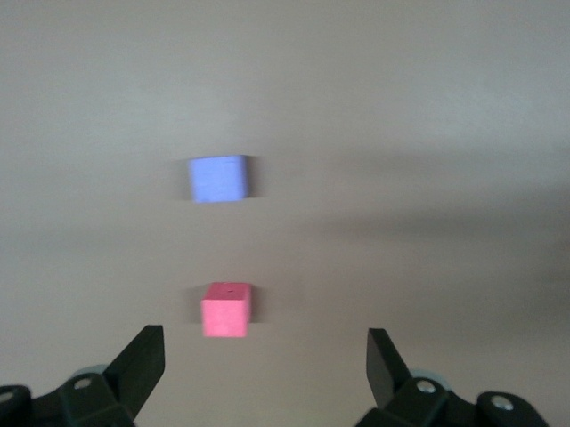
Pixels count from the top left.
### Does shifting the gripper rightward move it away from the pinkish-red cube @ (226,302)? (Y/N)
Y

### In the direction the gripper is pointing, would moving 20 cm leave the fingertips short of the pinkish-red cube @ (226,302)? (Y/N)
Y

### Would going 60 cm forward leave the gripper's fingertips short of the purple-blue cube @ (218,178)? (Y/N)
N

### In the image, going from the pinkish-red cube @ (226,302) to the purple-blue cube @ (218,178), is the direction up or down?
up

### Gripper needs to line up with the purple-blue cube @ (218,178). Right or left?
left

